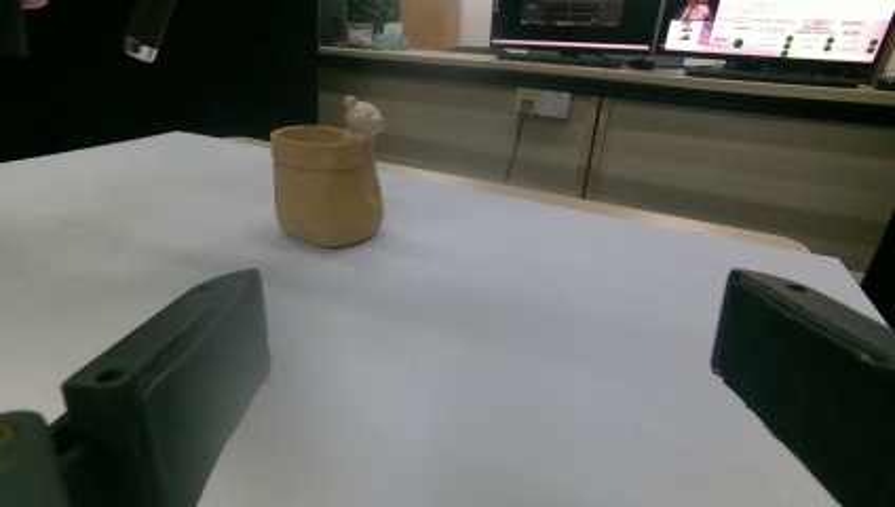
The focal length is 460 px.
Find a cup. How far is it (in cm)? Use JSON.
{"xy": [328, 195], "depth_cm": 32.7}
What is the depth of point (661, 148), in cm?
137.7
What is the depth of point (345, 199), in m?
0.331
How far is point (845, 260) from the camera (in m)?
1.290
